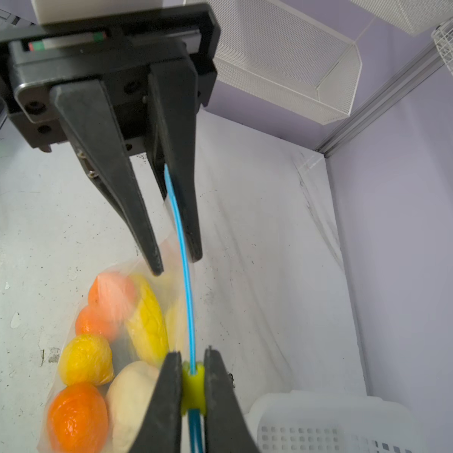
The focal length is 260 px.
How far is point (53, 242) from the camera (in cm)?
38.3
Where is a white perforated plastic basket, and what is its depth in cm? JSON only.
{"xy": [285, 59], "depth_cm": 50.5}
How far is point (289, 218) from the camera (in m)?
0.560
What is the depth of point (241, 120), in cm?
63.9
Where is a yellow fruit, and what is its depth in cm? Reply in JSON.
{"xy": [84, 364], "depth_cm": 26.5}
